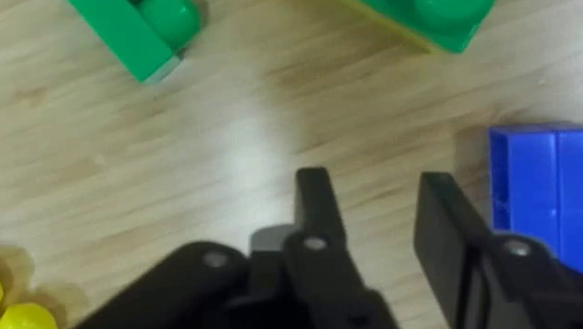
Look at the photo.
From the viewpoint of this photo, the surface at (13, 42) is 31 centimetres away.
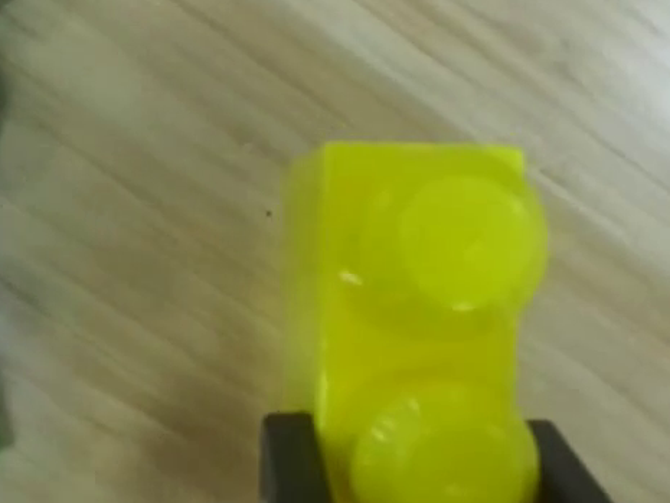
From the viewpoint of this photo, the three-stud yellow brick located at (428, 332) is 16 centimetres away.
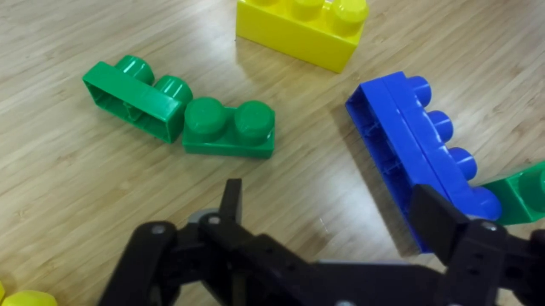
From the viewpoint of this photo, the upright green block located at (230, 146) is 21 centimetres away.
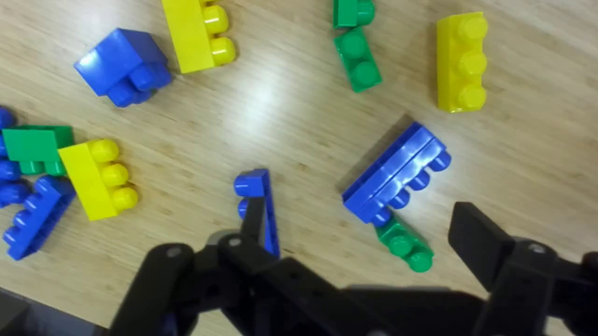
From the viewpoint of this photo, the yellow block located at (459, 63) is 34 centimetres away.
